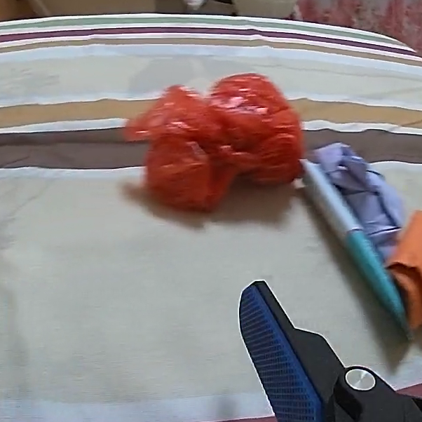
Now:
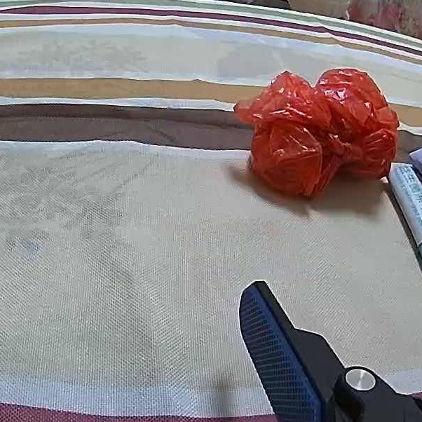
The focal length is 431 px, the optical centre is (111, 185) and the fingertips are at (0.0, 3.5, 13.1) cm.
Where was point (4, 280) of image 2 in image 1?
out of view
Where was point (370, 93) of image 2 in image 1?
[267, 97]
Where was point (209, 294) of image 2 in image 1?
[90, 310]
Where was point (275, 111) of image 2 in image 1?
[161, 126]
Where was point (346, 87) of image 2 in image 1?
[240, 94]
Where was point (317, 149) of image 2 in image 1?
[204, 161]
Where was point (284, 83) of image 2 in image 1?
[172, 97]
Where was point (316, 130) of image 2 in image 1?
[205, 141]
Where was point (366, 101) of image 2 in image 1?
[261, 107]
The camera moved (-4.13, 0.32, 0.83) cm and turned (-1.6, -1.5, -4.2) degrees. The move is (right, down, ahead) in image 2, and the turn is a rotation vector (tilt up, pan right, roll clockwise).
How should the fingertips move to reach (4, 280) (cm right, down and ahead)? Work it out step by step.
Match in image 1: out of view, so can't triangulate
Depth by eye ≈ 14.7 cm
Right of the camera ≈ -3.8 cm
Down from the camera ≈ 3.4 cm
From the fingertips = (right, down, depth) - fingertips = (-3.8, 3.4, 14.7) - (0.0, 3.5, 13.1) = (-3.8, -0.1, 1.6) cm
Between the fingers? no
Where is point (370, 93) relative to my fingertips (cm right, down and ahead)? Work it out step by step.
Match in image 1: (267, 97)
Lens distortion: too large to triangulate
Depth by eye ≈ 16.5 cm
Right of the camera ≈ 11.7 cm
Down from the camera ≈ -4.1 cm
From the fingertips = (right, down, depth) - fingertips = (11.7, -4.1, 16.5) - (0.0, 3.5, 13.1) = (11.7, -7.6, 3.4) cm
Between the fingers? no
